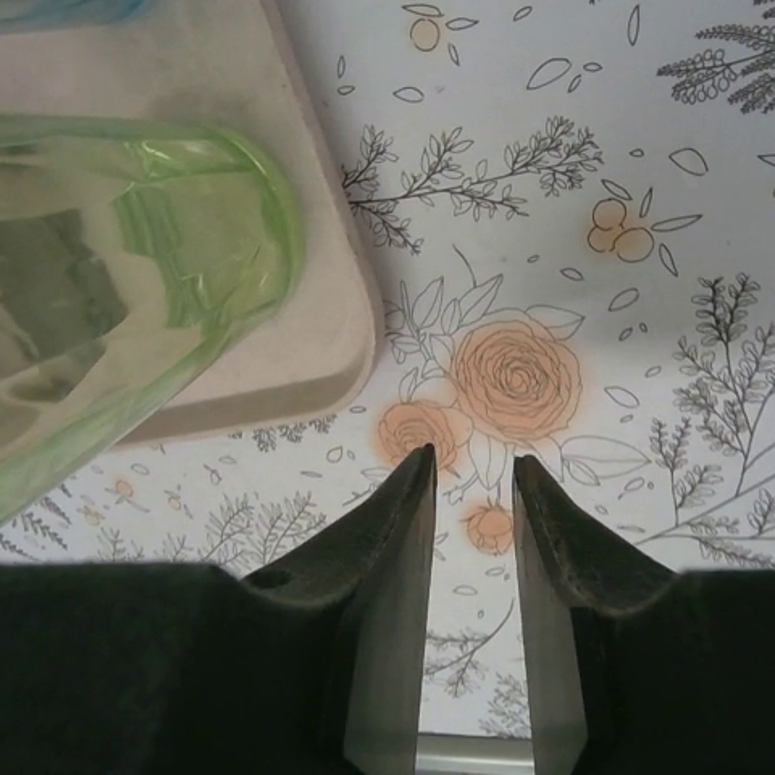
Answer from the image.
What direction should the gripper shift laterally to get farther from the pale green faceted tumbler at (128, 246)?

right

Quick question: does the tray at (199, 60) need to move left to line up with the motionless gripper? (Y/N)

N

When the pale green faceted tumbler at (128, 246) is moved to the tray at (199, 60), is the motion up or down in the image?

up

